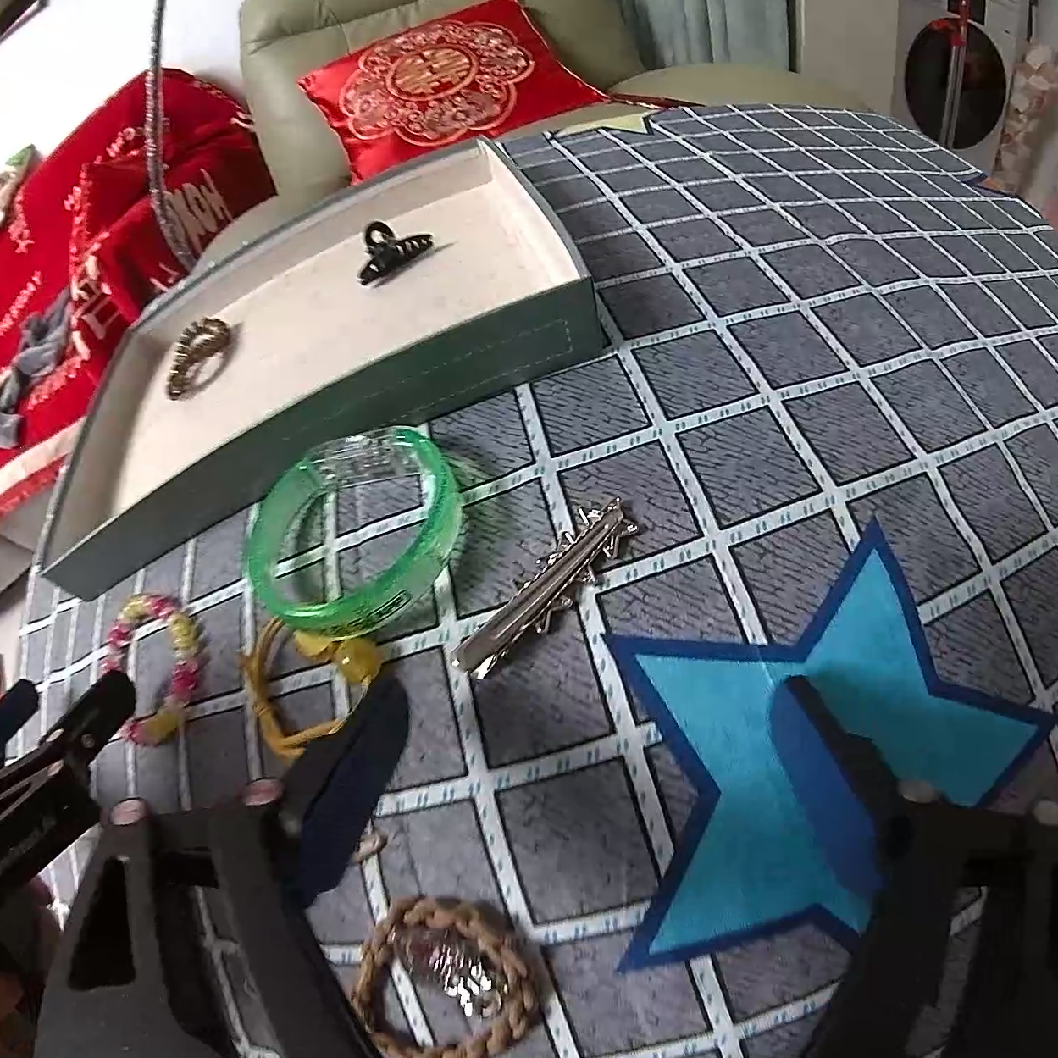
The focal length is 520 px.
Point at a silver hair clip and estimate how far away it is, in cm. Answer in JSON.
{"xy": [547, 591], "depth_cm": 14.2}
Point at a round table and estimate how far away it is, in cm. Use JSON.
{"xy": [939, 350], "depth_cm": 16.6}
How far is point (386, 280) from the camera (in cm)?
23.2
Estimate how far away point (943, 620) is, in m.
0.122
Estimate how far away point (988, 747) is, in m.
0.103
